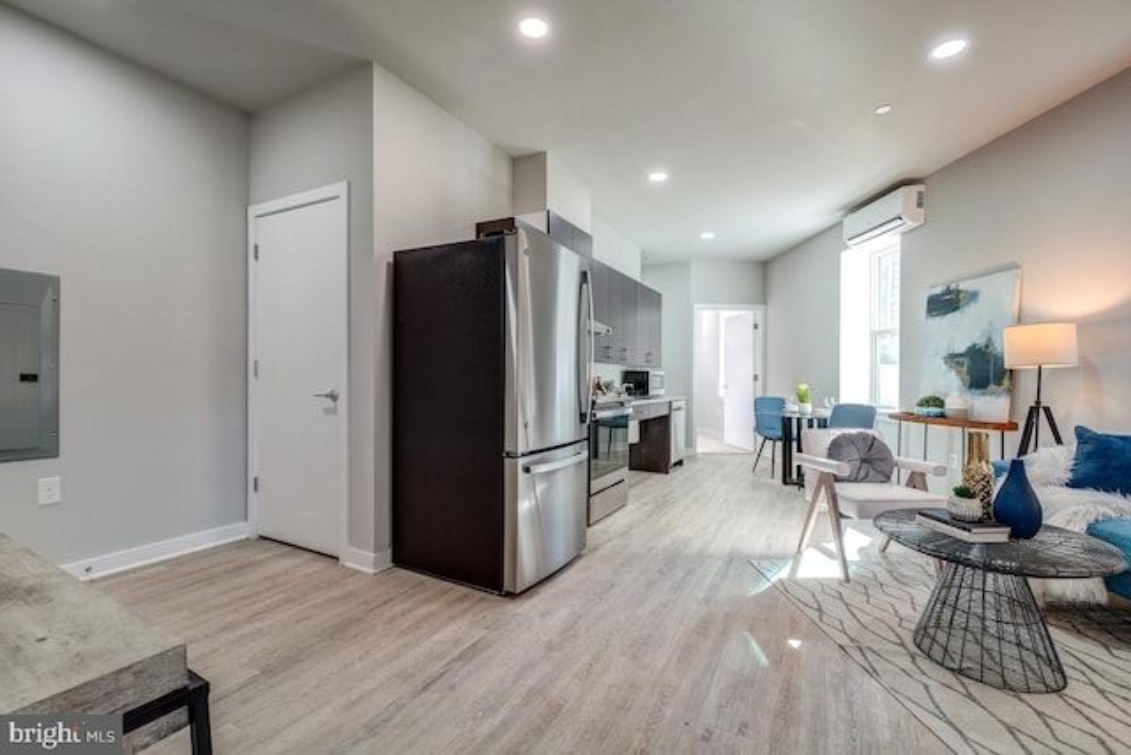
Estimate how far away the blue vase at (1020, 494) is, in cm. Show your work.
Edge pixels: (1010, 462), (1038, 532)
Actual size: about 29.5 cm
Size in pixels = sqrt((1038 - 1010)^2 + (532 - 462)^2) = 75 px
Focal length: about 510 px
Depth = focal length * actual size / size in pixels = 510 * 29.5 / 75 = 200.6 cm
